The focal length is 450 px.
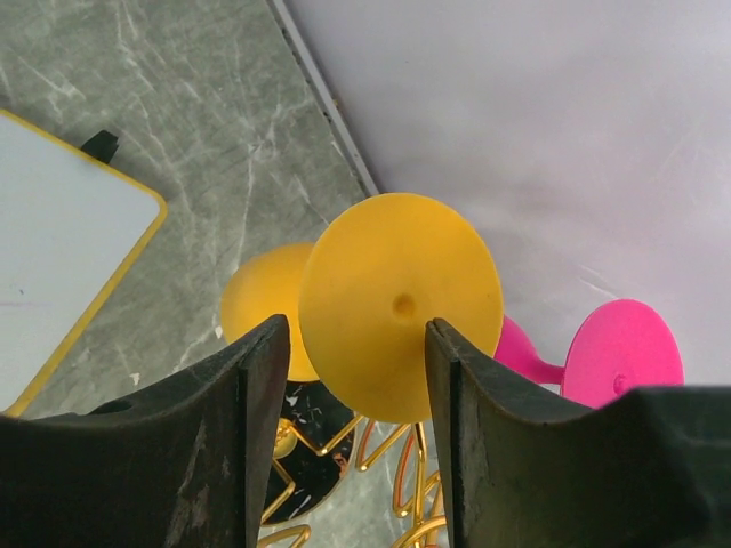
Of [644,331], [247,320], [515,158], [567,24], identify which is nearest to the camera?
[644,331]

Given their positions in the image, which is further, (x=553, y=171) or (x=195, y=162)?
(x=195, y=162)

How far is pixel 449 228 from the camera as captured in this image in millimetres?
154

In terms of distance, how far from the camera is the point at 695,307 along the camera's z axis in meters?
0.29

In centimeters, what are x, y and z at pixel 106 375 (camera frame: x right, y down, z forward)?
(-22.3, 8.7, 37.2)

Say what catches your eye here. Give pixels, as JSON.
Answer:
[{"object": "yellow wine glass", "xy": [400, 303]}, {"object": "pink glass", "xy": [617, 365]}]

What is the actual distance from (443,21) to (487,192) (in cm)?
14.2

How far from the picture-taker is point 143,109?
1.311 ft

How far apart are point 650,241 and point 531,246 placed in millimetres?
102

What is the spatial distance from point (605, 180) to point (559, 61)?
0.08 m

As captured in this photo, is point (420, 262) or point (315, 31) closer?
point (420, 262)

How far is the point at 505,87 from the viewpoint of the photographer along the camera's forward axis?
328 mm

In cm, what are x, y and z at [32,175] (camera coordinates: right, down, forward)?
(-24.8, -6.9, 32.2)

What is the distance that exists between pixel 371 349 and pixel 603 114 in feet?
0.77

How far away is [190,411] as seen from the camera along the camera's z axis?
0.07 m

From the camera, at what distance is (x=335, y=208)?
1.536ft

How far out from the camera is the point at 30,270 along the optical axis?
0.28 metres

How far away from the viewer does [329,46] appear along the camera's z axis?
48.4 cm
